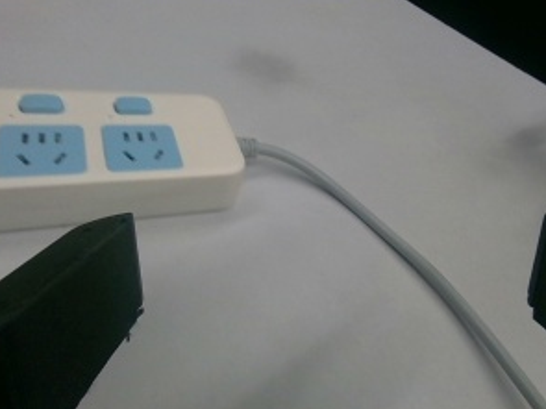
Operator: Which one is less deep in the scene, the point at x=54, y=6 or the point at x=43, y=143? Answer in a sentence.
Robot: The point at x=43, y=143 is nearer the lens.
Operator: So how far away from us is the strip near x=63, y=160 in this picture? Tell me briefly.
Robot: Roughly 0.182 meters.
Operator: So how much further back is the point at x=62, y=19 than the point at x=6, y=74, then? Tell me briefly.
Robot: 0.059 meters more distance.
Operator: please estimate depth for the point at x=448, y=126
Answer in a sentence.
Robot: The depth is 0.363 meters.
